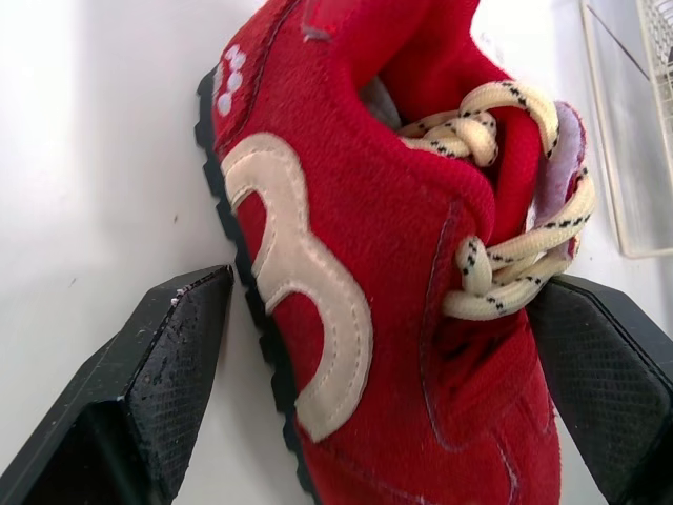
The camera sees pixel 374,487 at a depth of 3.3 inches.
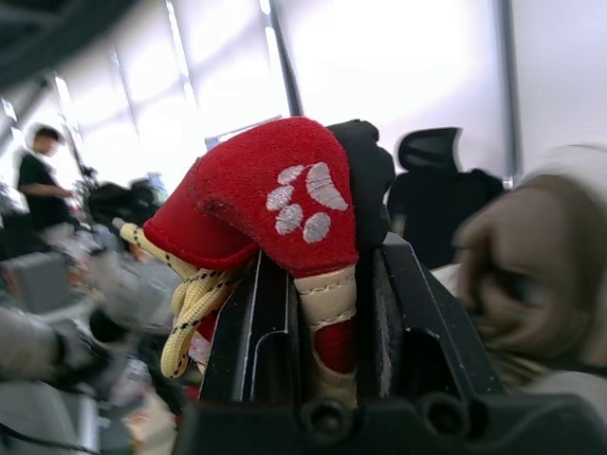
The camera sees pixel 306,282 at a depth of 2.6 inches.
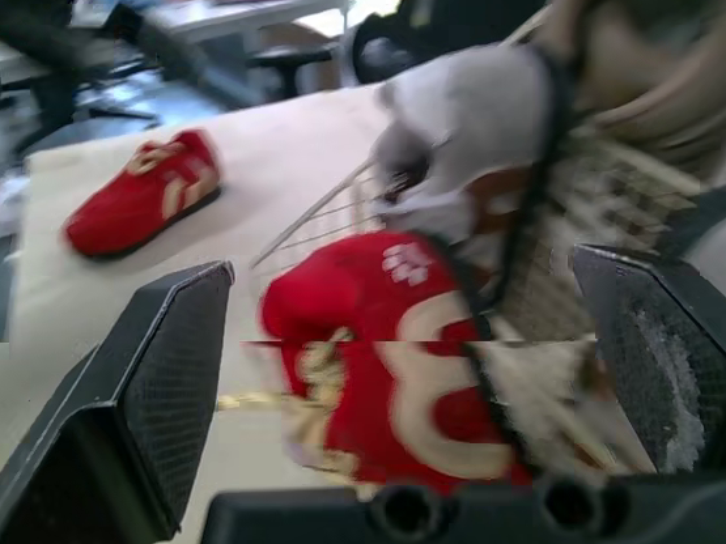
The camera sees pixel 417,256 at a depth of 7.2 inches.
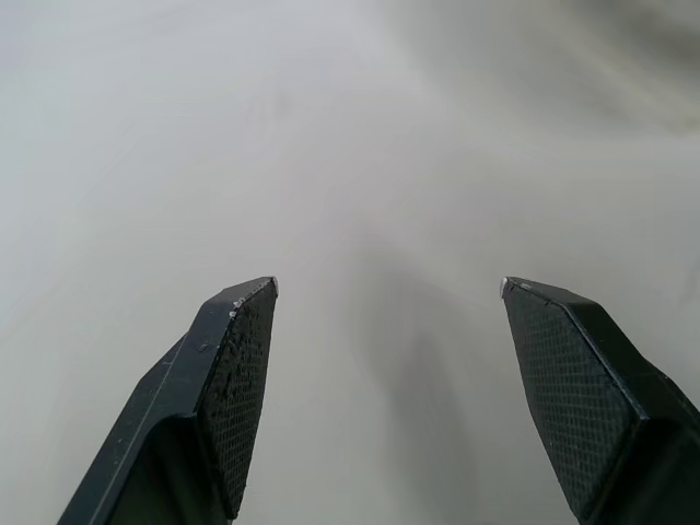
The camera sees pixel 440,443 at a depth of 4.6 inches.
